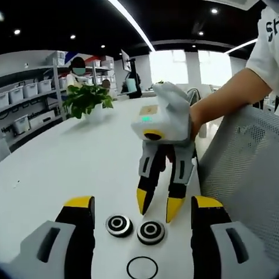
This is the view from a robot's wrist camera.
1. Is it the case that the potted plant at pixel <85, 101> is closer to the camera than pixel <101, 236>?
No.
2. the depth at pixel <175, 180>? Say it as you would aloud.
One hundred sixty-five millimetres.
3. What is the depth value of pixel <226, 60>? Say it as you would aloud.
Three thousand eight hundred twelve millimetres.
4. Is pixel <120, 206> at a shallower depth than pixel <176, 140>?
No.
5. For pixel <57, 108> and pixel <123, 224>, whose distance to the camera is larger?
Pixel <57, 108>.
